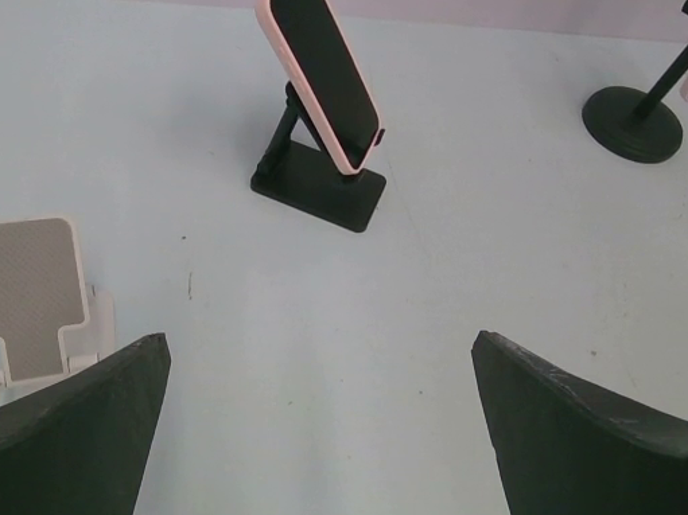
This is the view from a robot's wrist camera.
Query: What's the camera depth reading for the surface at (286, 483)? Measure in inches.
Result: 13.7
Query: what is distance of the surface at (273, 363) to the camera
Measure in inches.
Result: 15.5
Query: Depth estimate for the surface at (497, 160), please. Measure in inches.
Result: 21.8
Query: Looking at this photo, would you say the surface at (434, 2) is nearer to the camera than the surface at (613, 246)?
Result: No.
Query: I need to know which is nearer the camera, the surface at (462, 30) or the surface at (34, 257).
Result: surface at (34, 257)
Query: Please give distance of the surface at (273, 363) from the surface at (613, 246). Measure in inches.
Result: 13.6
